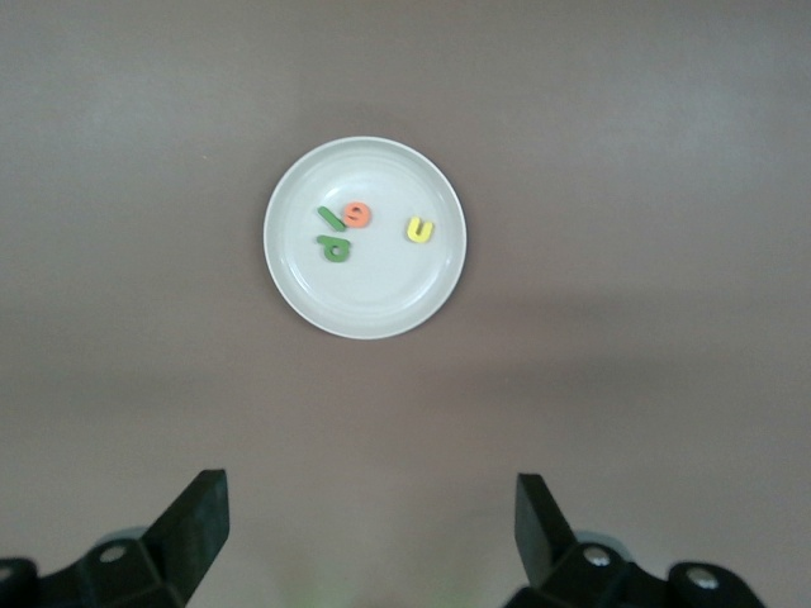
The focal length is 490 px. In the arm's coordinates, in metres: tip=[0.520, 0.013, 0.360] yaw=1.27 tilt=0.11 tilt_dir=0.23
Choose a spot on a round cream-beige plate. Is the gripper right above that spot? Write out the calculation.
Round cream-beige plate: at (379, 285)
Spot straight below the gripper: (375, 291)
Gap right in the picture ≈ 0.004 m
Gap up in the picture ≈ 0.007 m
Picture right, in the arm's axes = (cos(yaw), sin(yaw)) = (cos(1.27), sin(1.27)) = (0.296, 0.955)
Picture up, in the arm's axes = (-sin(yaw), cos(yaw)) = (-0.955, 0.296)
Move = gap right * picture right + gap up * picture up = 0.004 * (0.296, 0.955) + 0.007 * (-0.955, 0.296) = (-0.006, 0.006) m
Target = tip + move = (0.520, 0.013) + (-0.006, 0.006) = (0.514, 0.019) m
Length of the move = sqrt((-0.006)^2 + 0.006^2) = 0.008 m
Lined up (within 0.02 m)? 0.008 < 0.02, so yes
